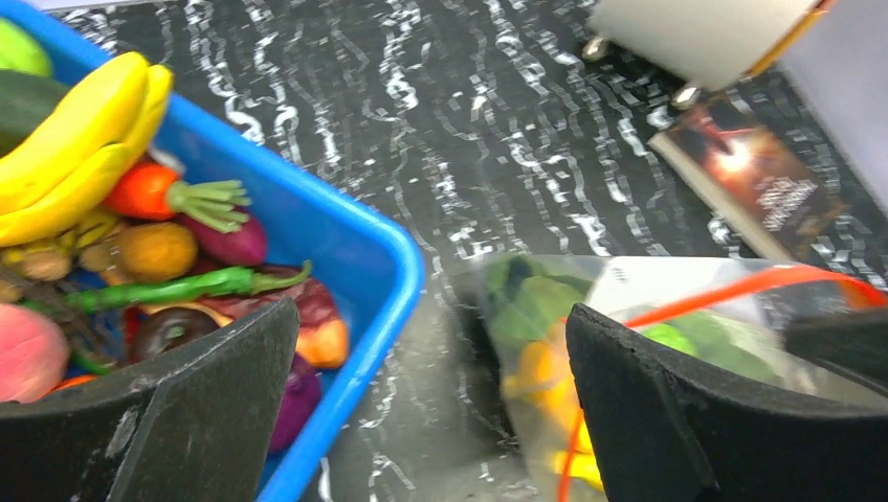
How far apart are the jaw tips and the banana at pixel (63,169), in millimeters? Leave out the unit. 239
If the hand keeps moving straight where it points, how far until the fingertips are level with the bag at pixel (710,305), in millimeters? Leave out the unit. 24
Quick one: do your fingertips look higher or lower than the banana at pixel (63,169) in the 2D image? lower
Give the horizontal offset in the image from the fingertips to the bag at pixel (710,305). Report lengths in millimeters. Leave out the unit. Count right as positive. 117
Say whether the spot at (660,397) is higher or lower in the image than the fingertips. lower
